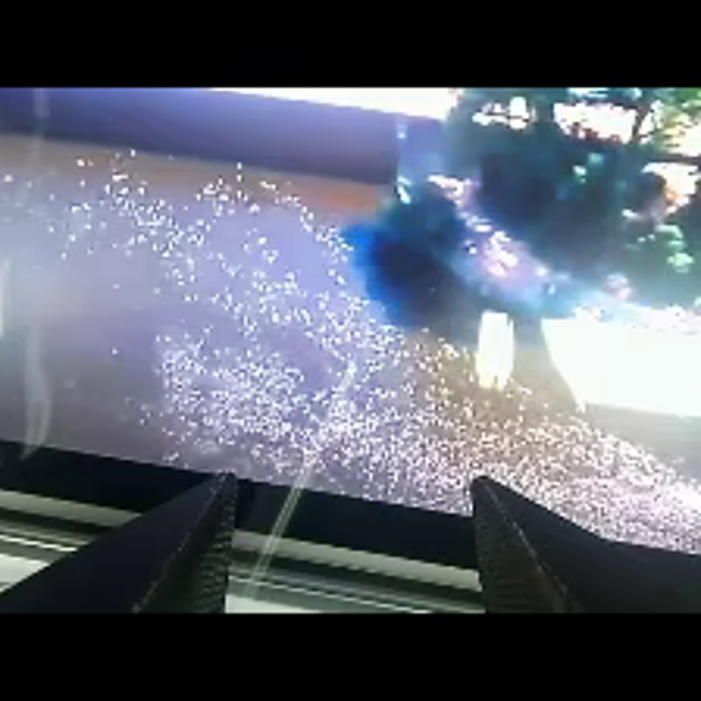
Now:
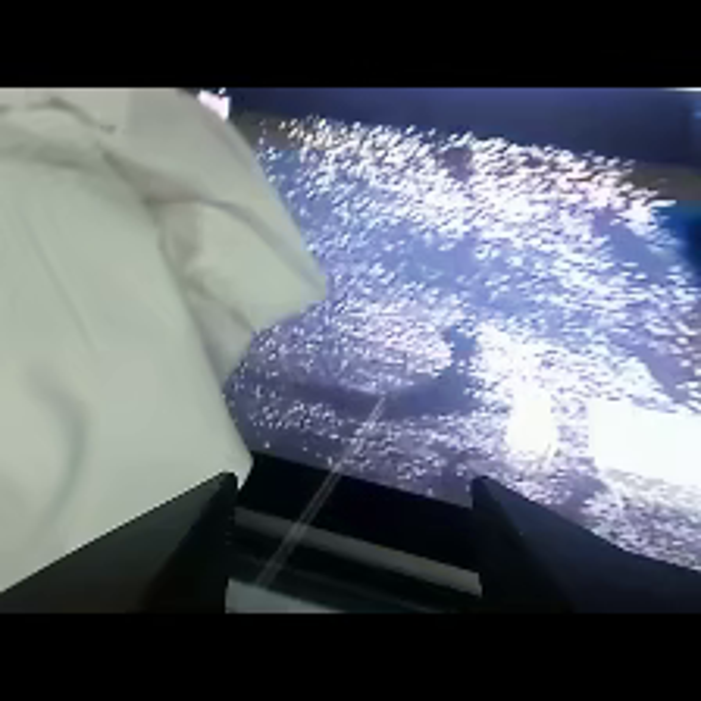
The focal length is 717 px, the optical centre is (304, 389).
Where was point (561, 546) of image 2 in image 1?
on the gripper
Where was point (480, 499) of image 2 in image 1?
on the gripper
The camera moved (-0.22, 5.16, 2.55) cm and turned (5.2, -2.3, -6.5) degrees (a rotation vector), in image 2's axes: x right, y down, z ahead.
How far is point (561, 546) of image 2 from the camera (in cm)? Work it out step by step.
Match in image 1: it moves with the camera, so can't triangulate
Depth ≈ 12.5 cm
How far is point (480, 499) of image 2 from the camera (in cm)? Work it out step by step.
Match in image 1: it moves with the camera, so can't triangulate
Depth ≈ 16.0 cm
